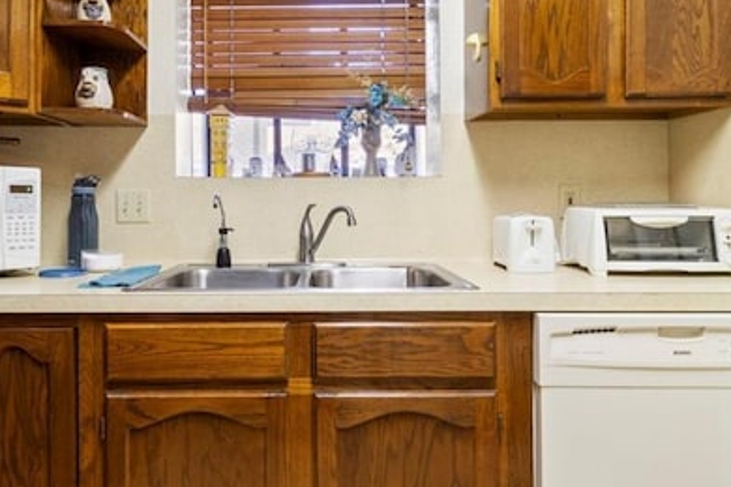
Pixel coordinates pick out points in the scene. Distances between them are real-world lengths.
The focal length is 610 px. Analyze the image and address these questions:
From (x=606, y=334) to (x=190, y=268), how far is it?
3.77 ft

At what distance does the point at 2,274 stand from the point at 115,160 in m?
0.52

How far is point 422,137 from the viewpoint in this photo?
6.83 ft

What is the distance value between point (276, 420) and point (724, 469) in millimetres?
951

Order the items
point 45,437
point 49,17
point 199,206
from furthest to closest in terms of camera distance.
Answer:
point 199,206 > point 49,17 > point 45,437

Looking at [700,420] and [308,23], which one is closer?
[700,420]

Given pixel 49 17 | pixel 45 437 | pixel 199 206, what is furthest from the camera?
pixel 199 206

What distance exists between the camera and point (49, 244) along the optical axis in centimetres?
190

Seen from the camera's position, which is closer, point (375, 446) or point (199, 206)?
point (375, 446)

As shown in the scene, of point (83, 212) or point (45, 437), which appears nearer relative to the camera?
point (45, 437)

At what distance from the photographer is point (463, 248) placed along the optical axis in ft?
6.60

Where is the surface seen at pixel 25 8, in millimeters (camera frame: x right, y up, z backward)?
(-903, 624, -1504)

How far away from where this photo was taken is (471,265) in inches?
74.9

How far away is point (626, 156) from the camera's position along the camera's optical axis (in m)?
2.04

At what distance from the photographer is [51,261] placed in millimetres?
1900

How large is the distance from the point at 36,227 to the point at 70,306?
1.28ft

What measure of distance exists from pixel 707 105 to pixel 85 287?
5.53 ft

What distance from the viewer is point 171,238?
6.35 ft

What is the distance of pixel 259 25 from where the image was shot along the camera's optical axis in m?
2.00

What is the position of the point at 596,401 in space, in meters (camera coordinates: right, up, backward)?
(0.49, -0.33, -1.36)

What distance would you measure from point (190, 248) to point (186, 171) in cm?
27

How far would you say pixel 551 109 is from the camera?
1.72 meters

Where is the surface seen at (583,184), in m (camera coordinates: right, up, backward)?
(0.70, 0.20, -2.03)
